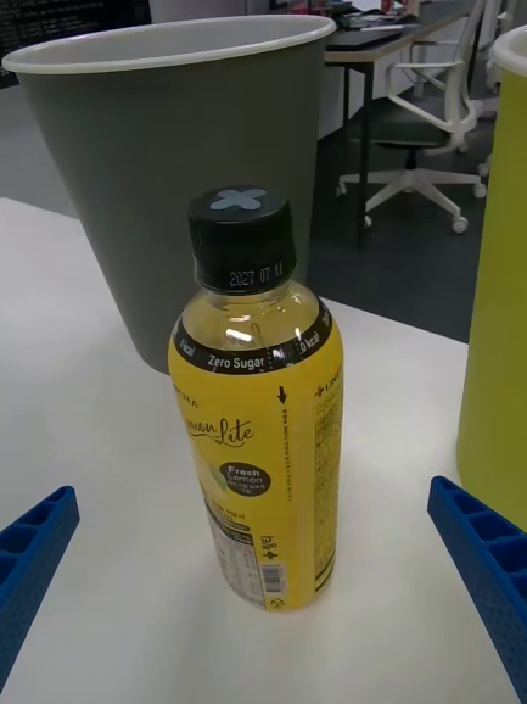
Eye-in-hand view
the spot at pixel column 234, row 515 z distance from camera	0.189 m
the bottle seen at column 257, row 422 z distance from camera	0.153 m
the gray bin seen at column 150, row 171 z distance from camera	0.267 m
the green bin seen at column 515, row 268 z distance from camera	0.189 m
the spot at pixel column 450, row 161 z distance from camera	2.749 m
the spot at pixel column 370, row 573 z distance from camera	0.259 m
